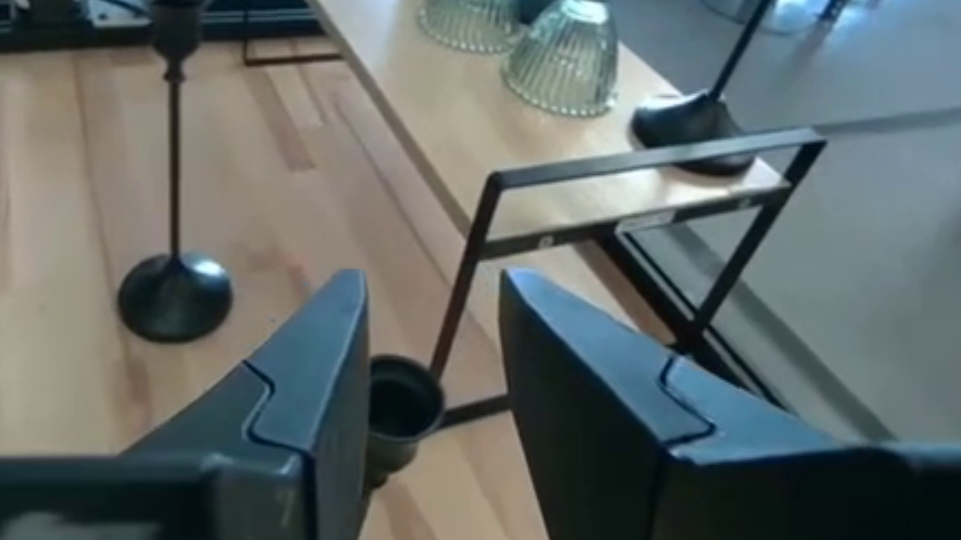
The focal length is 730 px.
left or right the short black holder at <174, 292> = left
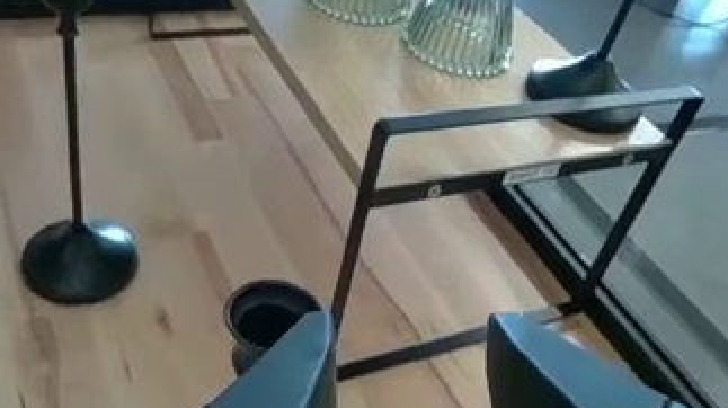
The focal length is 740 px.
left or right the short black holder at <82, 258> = left
